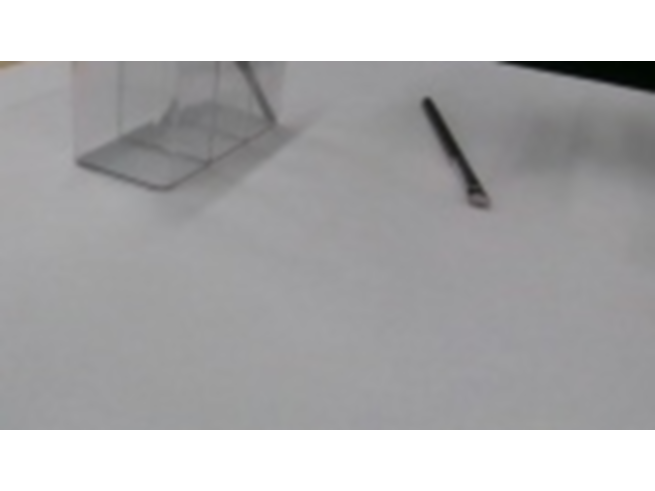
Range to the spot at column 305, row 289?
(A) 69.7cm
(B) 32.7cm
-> (B)
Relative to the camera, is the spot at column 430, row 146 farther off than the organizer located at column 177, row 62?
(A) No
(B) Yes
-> (B)
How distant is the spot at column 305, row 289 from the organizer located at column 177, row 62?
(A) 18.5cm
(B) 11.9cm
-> (B)
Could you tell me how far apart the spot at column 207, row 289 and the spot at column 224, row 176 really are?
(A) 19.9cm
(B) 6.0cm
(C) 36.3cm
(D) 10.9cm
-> (D)
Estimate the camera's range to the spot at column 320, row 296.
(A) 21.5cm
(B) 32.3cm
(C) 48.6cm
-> (B)
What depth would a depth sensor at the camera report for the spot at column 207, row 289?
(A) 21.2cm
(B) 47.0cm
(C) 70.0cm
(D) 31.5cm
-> (D)
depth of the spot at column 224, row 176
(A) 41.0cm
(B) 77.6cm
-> (A)
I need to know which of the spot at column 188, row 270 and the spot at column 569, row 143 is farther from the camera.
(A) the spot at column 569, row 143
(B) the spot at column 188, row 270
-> (A)
